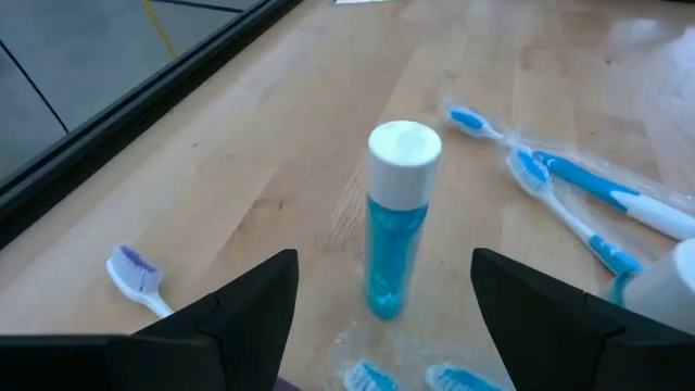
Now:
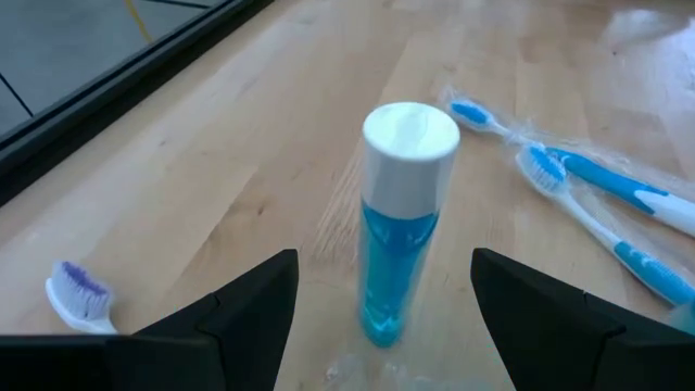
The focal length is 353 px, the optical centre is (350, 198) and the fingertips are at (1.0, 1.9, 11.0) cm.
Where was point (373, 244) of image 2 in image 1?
[377, 234]
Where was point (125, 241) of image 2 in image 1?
[168, 229]
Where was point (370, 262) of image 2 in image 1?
[375, 249]
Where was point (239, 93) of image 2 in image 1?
[259, 101]
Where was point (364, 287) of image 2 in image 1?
[369, 270]
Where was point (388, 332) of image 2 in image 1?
[389, 306]
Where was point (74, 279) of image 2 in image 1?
[131, 260]
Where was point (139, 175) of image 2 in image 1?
[175, 173]
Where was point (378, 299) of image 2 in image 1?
[380, 276]
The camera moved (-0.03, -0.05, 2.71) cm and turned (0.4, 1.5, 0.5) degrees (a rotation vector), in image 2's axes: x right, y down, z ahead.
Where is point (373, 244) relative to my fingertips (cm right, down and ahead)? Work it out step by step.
In image 1: (377, 234)
Lens distortion: small
Without the rotation = (377, 234) rotated by (-0.4, -1.5, -0.5) degrees = (368, 236)
Shift in y = 236 - 244 = -8 px, too small to triangulate
Depth by eye ≈ 9.7 cm
Right of the camera = (x - centre x) × depth / focal length = (373 - 350) × 9.7 / 353 = 0.6 cm
Down from the camera = (y - centre y) × depth / focal length = (244 - 198) × 9.7 / 353 = 1.3 cm
From the fingertips = (right, down, depth) - fingertips = (0.6, 1.3, 9.7) - (1.0, 1.9, 11.0) = (-0.4, -0.6, -1.3) cm
Between the fingers? maybe
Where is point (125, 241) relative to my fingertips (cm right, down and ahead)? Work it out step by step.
In image 1: (168, 229)
Lens distortion: small
Without the rotation = (168, 229) rotated by (-0.4, -1.5, -0.5) degrees = (156, 234)
Shift in x = 156 - 125 = 31 px
Pixels from centre = 156 - 350 = -194 px
Depth = (focal length × move right - pixels from centre × move ahead) / shift = (353 × (-0.03) - (-194) × 2.71) / 31 = (-10.59 - (-525.74)) / 31 = 515.15 / 31 = 16.6 cm
Right of the camera = (x - centre x) × depth / focal length = (125 - 350) × 16.6 / 353 = -10.6 cm
Down from the camera = (y - centre y) × depth / focal length = (241 - 198) × 16.6 / 353 = 2.0 cm
From the fingertips = (right, down, depth) - fingertips = (-10.6, 2.0, 16.6) - (1.0, 1.9, 11.0) = (-11.6, 0.1, 5.6) cm
Between the fingers? no
